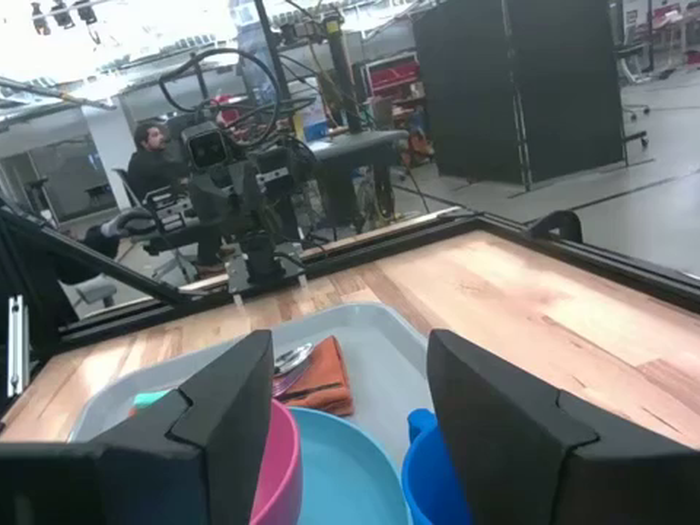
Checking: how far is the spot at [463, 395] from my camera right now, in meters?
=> 0.090
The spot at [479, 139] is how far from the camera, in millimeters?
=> 4493
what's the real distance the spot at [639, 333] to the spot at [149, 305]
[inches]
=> 26.4
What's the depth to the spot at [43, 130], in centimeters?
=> 360.5
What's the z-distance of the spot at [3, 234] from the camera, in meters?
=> 0.654
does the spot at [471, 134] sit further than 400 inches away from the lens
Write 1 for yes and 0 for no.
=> 0
